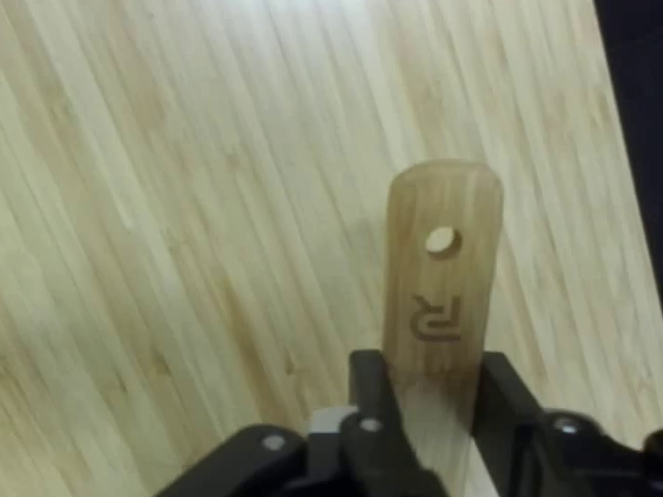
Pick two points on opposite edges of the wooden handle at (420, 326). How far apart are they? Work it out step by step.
Physical size ≈ 2.4 cm
Edge pixels: (384, 321), (484, 335)
Size in the image = √((484 − 384)² + (335 − 321)²) = 101 px
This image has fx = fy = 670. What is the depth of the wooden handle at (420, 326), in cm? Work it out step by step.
Depth = focal length × physical size ÷ size in the image = 670 × 2.4 ÷ 101 = 15.9 cm
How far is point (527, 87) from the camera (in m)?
0.201
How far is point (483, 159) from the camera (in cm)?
20.6
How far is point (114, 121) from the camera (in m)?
0.200
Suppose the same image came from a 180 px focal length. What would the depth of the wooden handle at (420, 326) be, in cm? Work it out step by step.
Depth = focal length × physical size ÷ size in the image = 180 × 2.4 ÷ 101 = 4.3 cm
